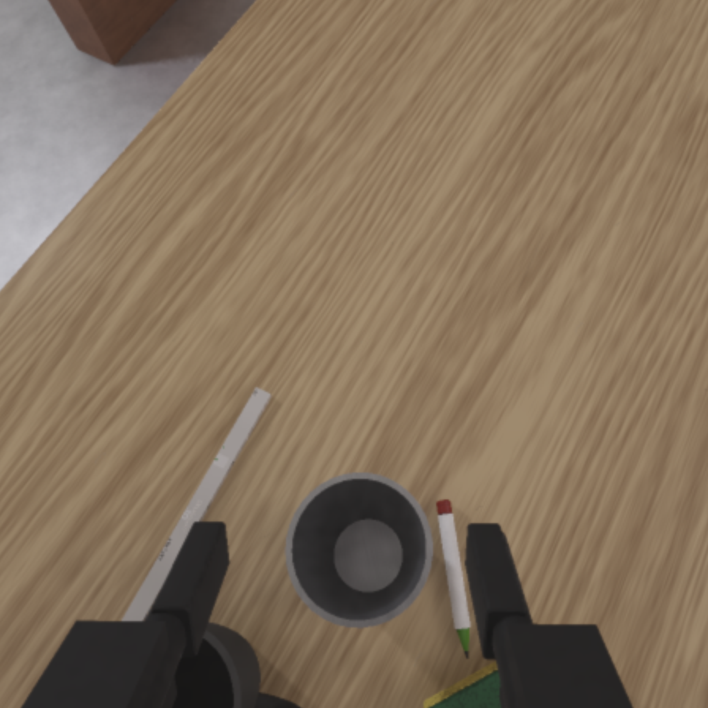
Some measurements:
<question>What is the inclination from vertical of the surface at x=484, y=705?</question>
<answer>90°</answer>
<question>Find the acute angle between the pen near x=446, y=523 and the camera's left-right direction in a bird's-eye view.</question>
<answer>84°</answer>
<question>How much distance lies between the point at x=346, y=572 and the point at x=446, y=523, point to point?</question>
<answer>0.067 metres</answer>
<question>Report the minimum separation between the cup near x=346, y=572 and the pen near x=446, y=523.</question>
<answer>0.021 metres</answer>
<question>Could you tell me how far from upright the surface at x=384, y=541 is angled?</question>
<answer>90°</answer>
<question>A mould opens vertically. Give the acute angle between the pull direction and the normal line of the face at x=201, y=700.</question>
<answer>0°</answer>
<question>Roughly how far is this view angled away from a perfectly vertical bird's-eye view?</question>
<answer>22°</answer>
